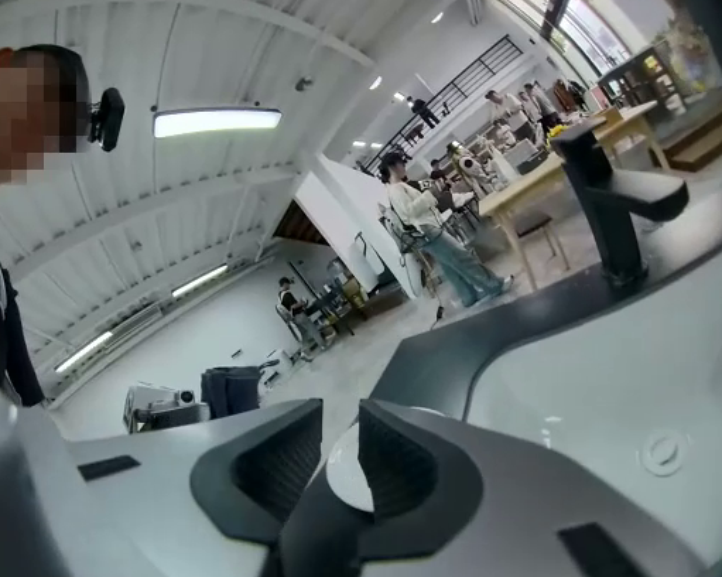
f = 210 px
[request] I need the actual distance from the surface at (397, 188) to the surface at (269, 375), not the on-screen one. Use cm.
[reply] 460.6 cm
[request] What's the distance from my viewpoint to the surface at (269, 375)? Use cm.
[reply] About 440.9 cm from the camera.
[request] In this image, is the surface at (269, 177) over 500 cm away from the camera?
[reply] no
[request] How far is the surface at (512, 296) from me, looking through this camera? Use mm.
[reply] The camera is 1560 mm from the surface at (512, 296).
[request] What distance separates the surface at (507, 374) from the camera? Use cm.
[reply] That's 21.2 cm.
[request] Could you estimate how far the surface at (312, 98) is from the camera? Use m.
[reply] Its depth is about 2.116 m.
